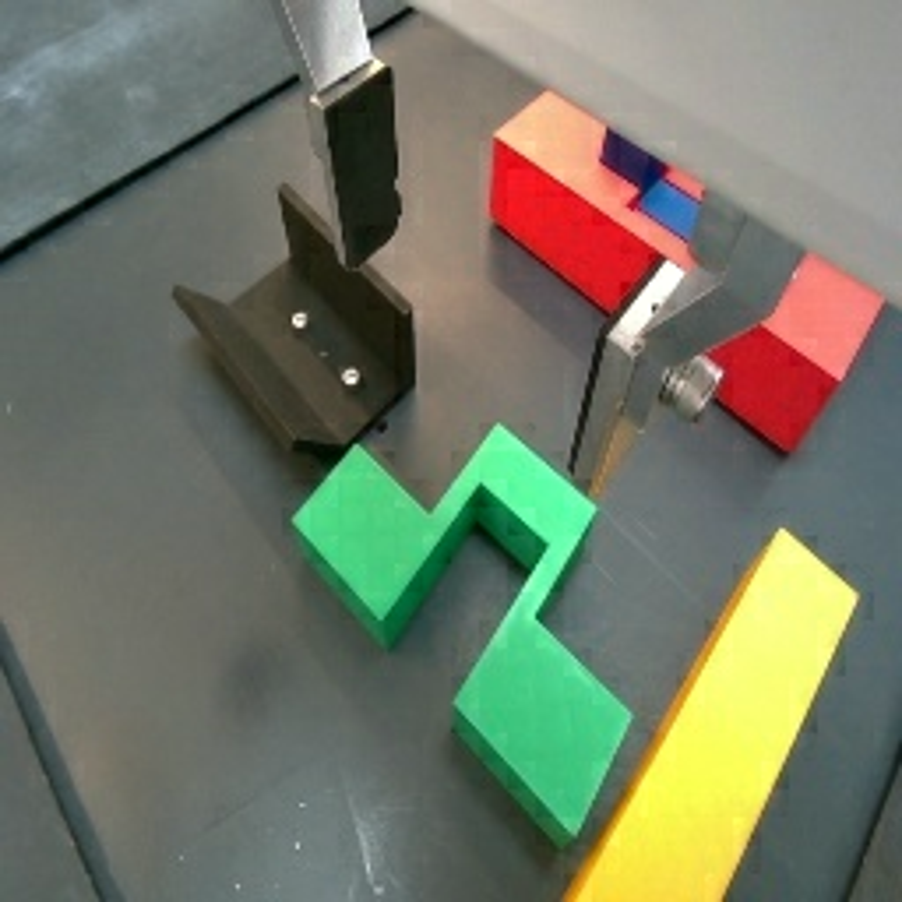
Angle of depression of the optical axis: 55 degrees
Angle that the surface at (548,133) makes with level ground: 1 degree
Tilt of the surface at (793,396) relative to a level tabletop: 89 degrees
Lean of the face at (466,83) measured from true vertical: 90 degrees
